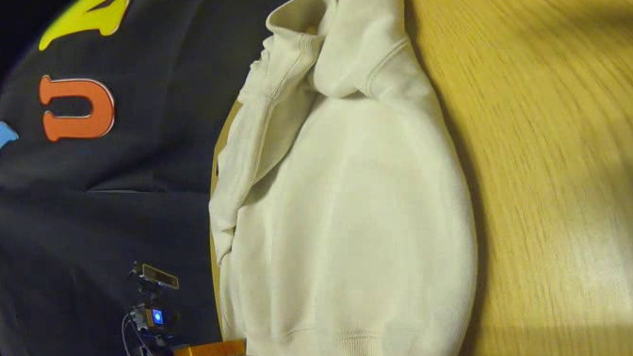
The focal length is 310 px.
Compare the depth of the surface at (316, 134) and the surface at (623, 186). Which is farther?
the surface at (316, 134)
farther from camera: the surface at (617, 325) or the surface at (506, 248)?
the surface at (506, 248)
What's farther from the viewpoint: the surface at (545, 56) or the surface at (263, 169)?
the surface at (263, 169)
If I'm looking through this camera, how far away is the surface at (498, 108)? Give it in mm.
104mm
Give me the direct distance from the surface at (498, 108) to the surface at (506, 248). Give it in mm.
64mm
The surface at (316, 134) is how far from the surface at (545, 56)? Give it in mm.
158mm
